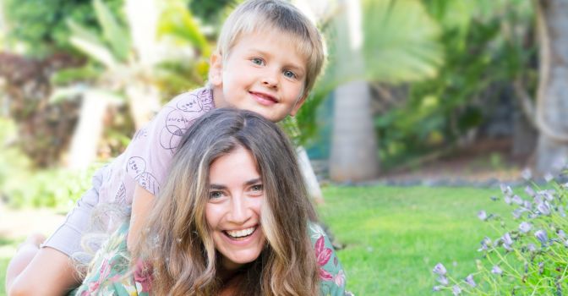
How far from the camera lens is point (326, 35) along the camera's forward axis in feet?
18.7

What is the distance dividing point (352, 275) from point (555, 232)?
1.66 m

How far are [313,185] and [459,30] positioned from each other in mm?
9257

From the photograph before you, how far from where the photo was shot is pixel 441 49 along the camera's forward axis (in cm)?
1341

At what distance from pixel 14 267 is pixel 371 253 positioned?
7.21ft

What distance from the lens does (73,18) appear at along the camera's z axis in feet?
50.7

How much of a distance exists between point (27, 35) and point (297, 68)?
1412 centimetres

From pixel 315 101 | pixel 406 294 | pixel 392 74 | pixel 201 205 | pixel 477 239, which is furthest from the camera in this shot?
pixel 392 74

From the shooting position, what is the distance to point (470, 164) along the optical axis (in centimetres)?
1412

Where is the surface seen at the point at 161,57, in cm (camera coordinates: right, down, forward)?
(-208, -153, 1358)

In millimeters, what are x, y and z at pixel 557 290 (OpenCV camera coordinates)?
(873, 455, 2549)

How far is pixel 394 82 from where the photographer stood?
42.3 feet

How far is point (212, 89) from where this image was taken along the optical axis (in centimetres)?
322

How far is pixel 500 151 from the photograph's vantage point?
49.5ft

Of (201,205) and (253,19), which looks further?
(253,19)

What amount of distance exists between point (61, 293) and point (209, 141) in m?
1.13

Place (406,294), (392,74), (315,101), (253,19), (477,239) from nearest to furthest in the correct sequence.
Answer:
(253,19), (406,294), (477,239), (315,101), (392,74)

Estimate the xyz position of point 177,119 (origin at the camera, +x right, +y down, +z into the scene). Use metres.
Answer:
(-0.40, -0.11, 3.00)

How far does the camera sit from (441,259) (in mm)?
4574

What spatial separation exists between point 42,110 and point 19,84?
682mm

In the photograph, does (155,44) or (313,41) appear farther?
(155,44)

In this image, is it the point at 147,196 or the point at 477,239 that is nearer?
the point at 147,196

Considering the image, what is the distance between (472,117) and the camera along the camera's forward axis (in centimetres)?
1530
